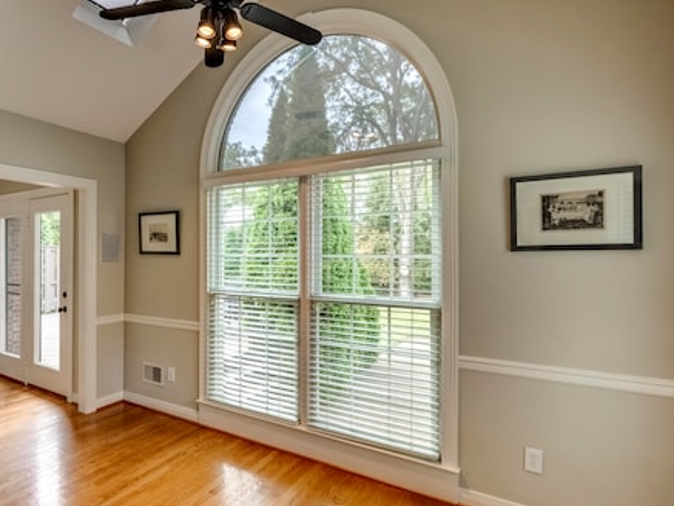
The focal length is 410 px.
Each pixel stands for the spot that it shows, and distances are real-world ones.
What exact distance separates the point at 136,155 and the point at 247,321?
6.19 feet

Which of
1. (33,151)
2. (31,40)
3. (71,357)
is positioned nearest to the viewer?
(31,40)

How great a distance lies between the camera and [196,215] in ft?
10.7

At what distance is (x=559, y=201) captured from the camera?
7.19ft

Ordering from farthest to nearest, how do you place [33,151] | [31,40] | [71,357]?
[71,357], [33,151], [31,40]

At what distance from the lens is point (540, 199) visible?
223 cm

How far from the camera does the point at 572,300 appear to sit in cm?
220

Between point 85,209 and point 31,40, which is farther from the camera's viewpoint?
point 85,209

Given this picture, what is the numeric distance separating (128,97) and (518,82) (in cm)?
279

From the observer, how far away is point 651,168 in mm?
2058

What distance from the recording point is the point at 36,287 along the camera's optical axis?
147 inches

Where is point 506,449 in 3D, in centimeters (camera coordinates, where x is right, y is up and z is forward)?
(88, -104, 234)

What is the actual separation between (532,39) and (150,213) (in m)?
3.00

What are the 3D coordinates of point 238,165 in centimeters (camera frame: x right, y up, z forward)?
(-78, 68, 314)

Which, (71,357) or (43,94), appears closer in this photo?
(43,94)

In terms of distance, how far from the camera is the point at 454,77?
242 centimetres

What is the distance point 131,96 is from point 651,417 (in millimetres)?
3846

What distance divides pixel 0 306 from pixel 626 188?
546 centimetres

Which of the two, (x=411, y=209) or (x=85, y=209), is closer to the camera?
(x=411, y=209)

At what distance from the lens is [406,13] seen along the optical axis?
8.29ft

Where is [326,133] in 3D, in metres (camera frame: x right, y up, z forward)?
(-0.09, 0.81, 2.81)

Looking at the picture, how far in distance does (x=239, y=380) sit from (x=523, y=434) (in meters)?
1.89

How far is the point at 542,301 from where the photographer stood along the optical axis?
2.26 meters
